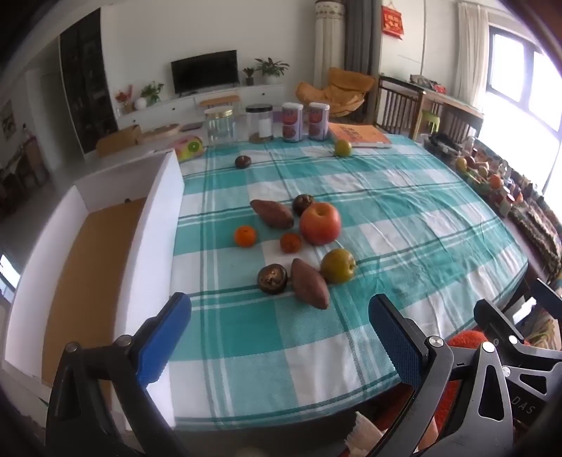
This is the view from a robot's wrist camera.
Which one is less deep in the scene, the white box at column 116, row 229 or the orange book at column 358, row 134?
The white box

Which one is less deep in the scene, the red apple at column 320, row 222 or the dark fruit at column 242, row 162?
The red apple

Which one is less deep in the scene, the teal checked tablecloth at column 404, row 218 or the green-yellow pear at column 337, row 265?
The green-yellow pear

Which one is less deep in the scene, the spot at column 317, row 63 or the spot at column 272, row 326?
The spot at column 272, row 326

